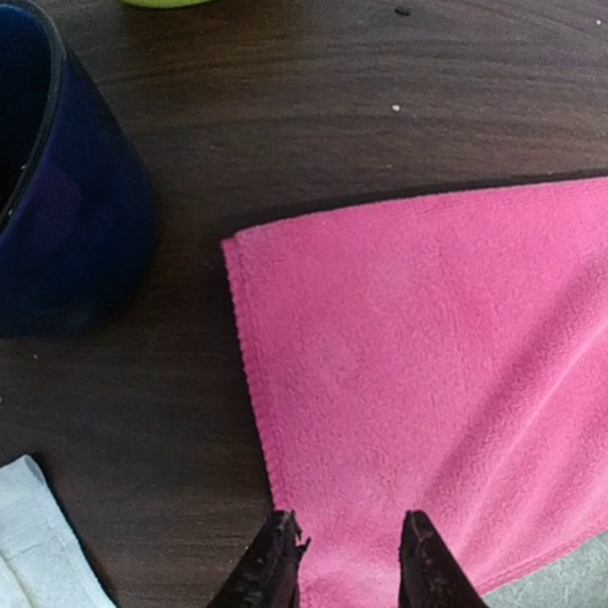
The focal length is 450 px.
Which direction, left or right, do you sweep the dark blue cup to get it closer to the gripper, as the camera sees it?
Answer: Right.
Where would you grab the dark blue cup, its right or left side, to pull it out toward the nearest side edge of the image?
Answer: Left.
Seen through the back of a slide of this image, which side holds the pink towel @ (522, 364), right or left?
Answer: Left.
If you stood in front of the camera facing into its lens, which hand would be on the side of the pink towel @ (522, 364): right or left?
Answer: Left.
